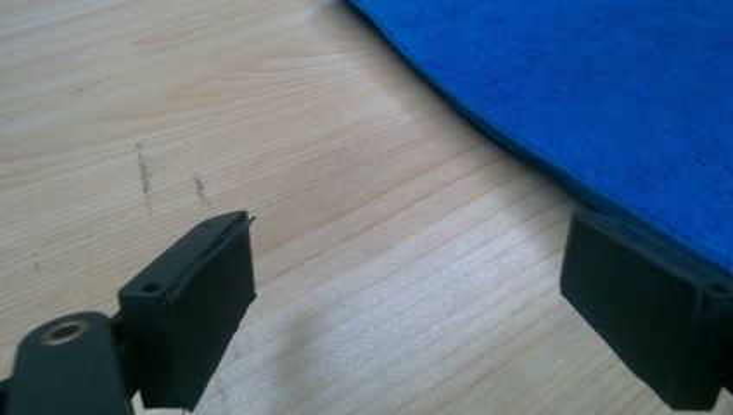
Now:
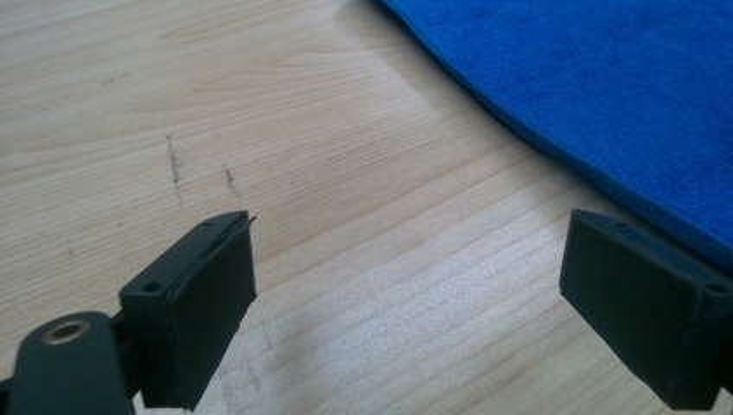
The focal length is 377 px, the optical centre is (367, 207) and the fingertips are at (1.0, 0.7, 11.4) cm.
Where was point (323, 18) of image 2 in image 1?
[296, 22]
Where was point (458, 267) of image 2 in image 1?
[427, 271]
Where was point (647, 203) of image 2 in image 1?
[610, 202]
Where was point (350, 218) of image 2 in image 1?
[320, 224]
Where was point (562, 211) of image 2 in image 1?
[532, 212]
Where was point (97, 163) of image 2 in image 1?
[66, 174]
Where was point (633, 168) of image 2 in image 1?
[602, 167]
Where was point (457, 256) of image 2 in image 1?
[425, 260]
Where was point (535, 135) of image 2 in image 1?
[503, 137]
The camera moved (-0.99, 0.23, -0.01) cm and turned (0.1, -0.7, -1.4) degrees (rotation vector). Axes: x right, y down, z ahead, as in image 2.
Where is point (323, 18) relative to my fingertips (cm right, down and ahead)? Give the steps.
Match in image 1: (296, 22)
Lens distortion: small
Corrected for the turn = (296, 22) rotated by (-0.1, 0.7, 1.4) degrees = (305, 22)
Disparity in x = 305 − 323 = -18 px
Pixels from centre = 305 − 367 = -62 px
Depth = (focal length × move right − pixels from centre × move ahead) ÷ disparity = (377 × (-0.99) − (-62) × (-0.01)) ÷ (-18) = (-373.23 − 0.62) ÷ (-18) = -373.85 ÷ (-18) = 20.8 cm
Right of the camera = (x − centre x) × depth ÷ focal length = (323 − 367) × 20.8 ÷ 377 = -2.4 cm
Down from the camera = (y − centre y) × depth ÷ focal length = (18 − 207) × 20.8 ÷ 377 = -10.4 cm
Offset = (right, down, depth) − fingertips = (-2.4, -10.4, 20.8) − (1.0, 0.7, 11.4) = (-3.4, -11.1, 9.4) cm
If I closed now, would that point be between the fingertips? no
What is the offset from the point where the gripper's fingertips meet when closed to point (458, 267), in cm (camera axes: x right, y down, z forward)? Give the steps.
Match in image 1: (427, 271)
Lens distortion: small
Corrected for the turn = (427, 271) rotated by (-0.1, 0.7, 1.4) degrees = (430, 273)
Disparity in x = 430 − 458 = -28 px
Pixels from centre = 430 − 367 = 63 px
Depth = (focal length × move right − pixels from centre × move ahead) ÷ disparity = (377 × (-0.99) − 63 × (-0.01)) ÷ (-28) = (-373.23 − (-0.63)) ÷ (-28) = -372.6 ÷ (-28) = 13.3 cm
Right of the camera = (x − centre x) × depth ÷ focal length = (458 − 367) × 13.3 ÷ 377 = 3.2 cm
Down from the camera = (y − centre y) × depth ÷ focal length = (267 − 207) × 13.3 ÷ 377 = 2.1 cm
Offset = (right, down, depth) − fingertips = (3.2, 2.1, 13.3) − (1.0, 0.7, 11.4) = (2.2, 1.4, 1.9) cm
If I closed now, would that point be between the fingertips? no
